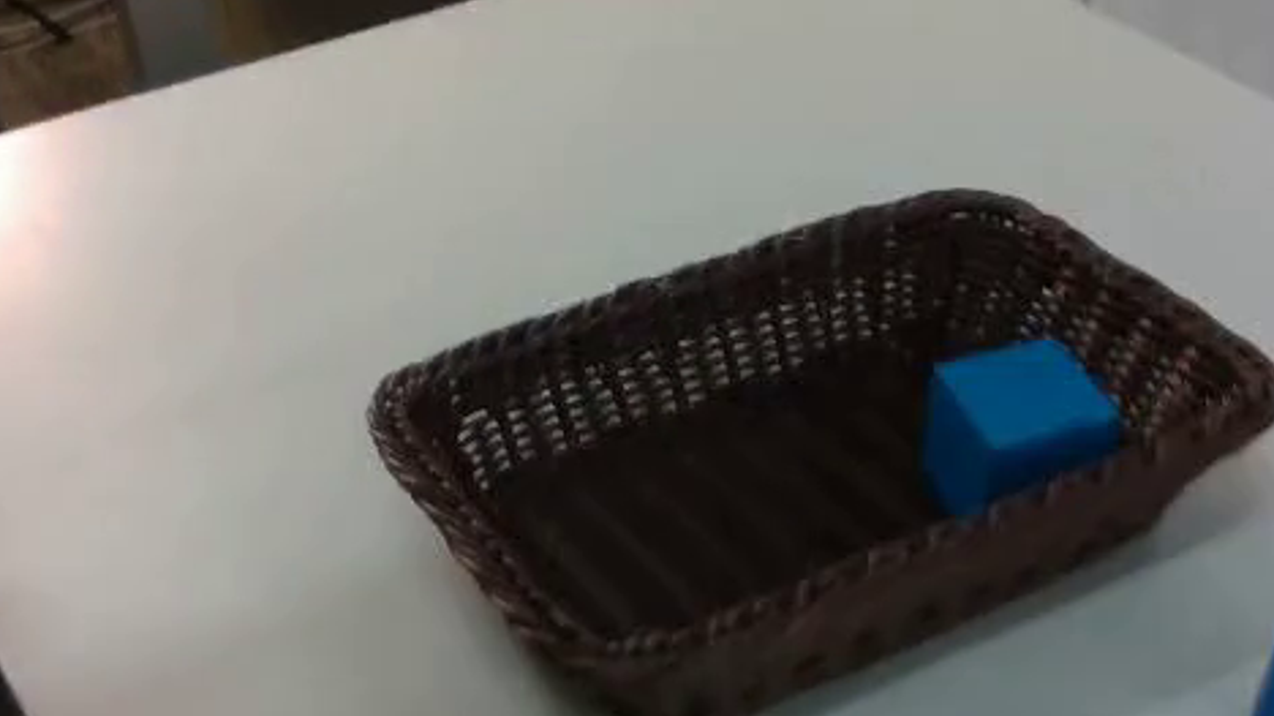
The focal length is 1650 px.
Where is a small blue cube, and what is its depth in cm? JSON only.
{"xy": [1016, 415], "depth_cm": 57.9}
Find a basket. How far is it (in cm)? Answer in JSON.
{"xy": [671, 469], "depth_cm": 65.5}
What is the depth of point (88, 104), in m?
2.476
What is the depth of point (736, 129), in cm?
87.6
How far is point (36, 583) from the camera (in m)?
0.620
